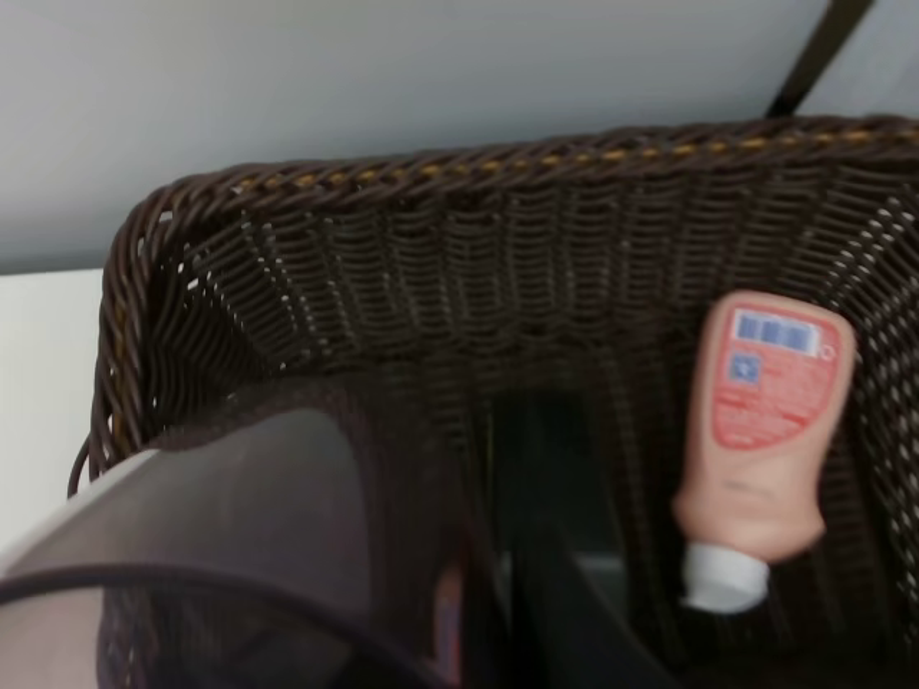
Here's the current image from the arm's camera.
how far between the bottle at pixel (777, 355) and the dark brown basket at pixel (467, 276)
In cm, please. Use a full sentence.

The direct distance between the bottle at pixel (777, 355) and the dark brown basket at pixel (467, 276) works out to 11.5 centimeters.

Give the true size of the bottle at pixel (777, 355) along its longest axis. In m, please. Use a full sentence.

The longest side of the bottle at pixel (777, 355) is approximately 0.112 meters.

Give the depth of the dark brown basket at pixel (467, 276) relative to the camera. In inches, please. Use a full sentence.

The camera sees the dark brown basket at pixel (467, 276) at a depth of 12.8 inches.

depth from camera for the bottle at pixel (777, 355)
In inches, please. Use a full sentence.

The bottle at pixel (777, 355) sits 12.3 inches from the camera.

